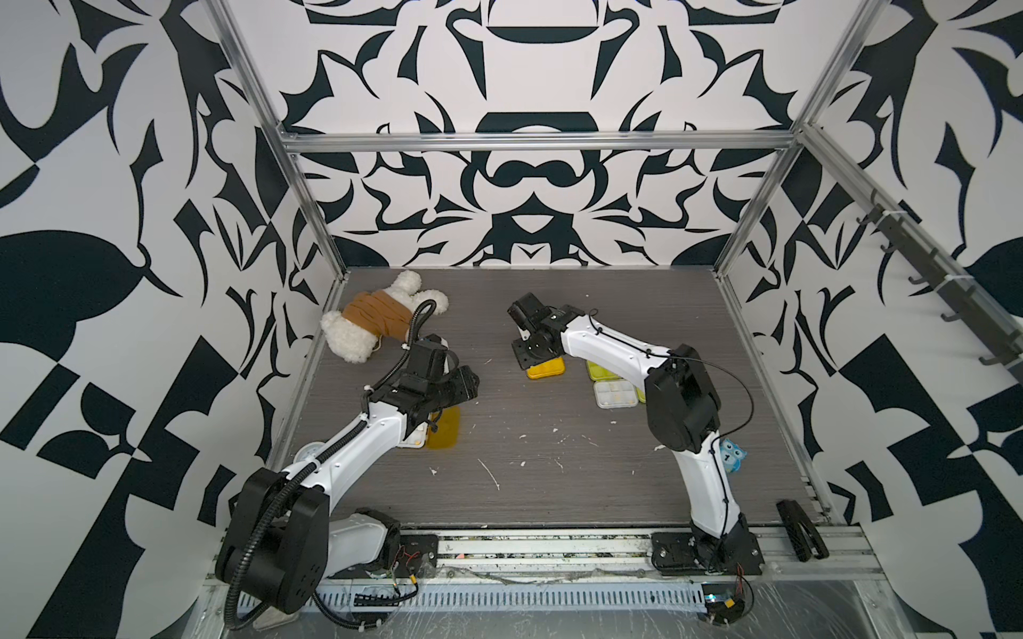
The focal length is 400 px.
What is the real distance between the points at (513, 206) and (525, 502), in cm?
74.4
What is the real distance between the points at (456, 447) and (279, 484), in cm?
47.8
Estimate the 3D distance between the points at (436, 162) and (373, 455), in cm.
73.4
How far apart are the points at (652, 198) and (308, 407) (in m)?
1.026
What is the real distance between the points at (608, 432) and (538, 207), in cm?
61.4
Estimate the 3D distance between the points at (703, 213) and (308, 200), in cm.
107.4
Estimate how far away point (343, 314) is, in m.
1.006
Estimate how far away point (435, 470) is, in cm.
85.7
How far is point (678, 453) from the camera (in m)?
0.592
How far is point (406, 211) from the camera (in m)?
1.121
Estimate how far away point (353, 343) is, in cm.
97.5
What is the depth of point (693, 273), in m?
1.251
